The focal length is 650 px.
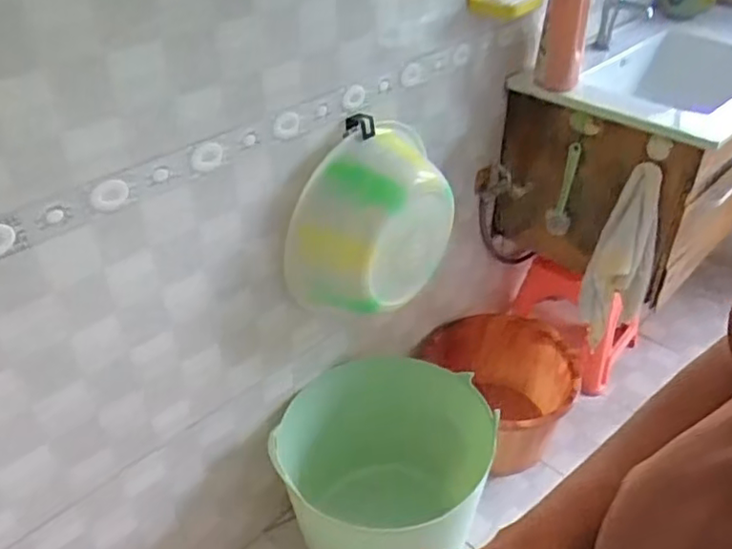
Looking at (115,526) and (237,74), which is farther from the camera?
(115,526)

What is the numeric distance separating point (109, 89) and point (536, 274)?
1.13 metres

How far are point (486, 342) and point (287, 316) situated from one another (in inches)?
21.68

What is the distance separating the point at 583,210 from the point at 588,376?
0.49m

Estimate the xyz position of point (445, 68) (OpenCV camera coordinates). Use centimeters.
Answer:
(12.6, -32.9, 103.9)

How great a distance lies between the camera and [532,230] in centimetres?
144.2

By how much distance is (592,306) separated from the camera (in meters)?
1.32

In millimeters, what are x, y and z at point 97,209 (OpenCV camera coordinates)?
(-333, -81, 807)

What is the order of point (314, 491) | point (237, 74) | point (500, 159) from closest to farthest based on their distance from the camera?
1. point (237, 74)
2. point (500, 159)
3. point (314, 491)

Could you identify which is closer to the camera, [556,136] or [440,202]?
[440,202]

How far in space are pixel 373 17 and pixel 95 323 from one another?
0.58 meters

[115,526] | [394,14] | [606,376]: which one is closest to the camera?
[394,14]

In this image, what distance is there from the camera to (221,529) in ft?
4.41

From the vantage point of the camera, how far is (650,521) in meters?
0.26

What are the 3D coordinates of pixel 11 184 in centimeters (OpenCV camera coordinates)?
(-39.7, -10.1, 72.9)

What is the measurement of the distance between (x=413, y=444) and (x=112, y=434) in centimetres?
74.5

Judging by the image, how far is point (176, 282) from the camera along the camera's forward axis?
967mm

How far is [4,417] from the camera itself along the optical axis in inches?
33.89

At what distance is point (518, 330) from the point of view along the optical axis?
150.4 centimetres

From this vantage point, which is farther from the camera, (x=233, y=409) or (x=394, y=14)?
(x=233, y=409)

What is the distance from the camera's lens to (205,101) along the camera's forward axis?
80.8 centimetres

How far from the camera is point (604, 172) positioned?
1.18 metres

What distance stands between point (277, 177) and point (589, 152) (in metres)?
0.57
